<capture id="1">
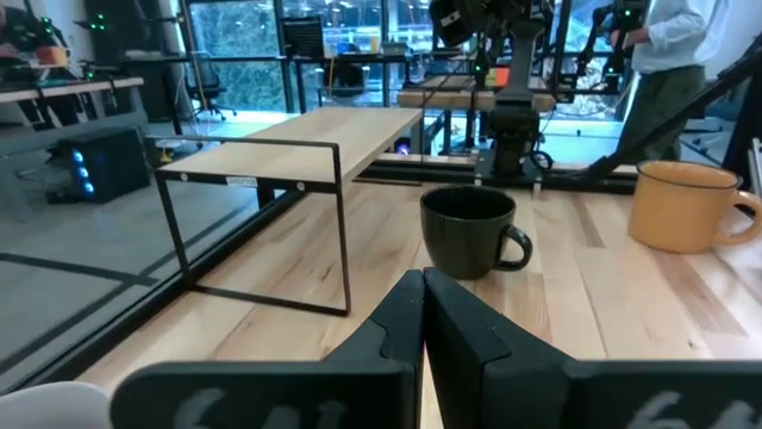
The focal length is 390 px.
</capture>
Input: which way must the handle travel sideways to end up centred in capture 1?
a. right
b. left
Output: b. left
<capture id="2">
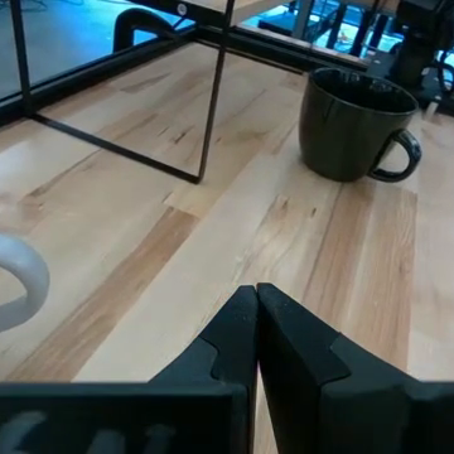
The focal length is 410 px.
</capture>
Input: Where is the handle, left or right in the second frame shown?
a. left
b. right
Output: b. right
